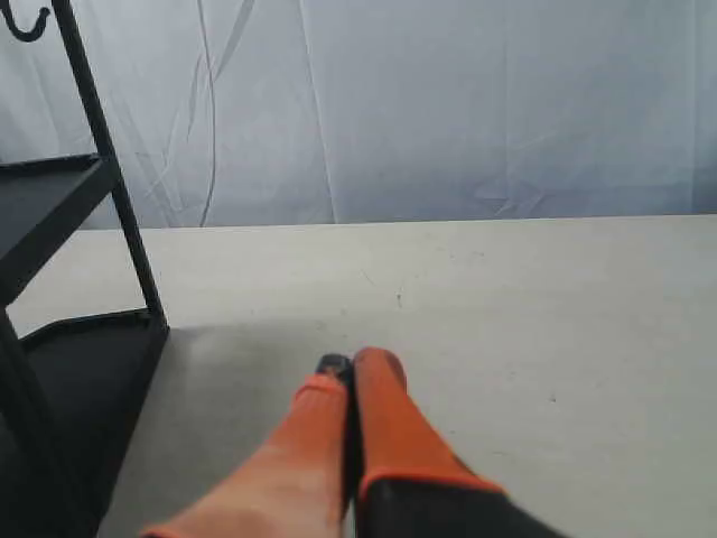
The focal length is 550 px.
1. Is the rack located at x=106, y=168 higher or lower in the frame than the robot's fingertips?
Higher.
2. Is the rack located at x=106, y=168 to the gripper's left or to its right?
Left.
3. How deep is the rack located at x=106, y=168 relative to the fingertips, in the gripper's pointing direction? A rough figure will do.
Approx. 33 cm.
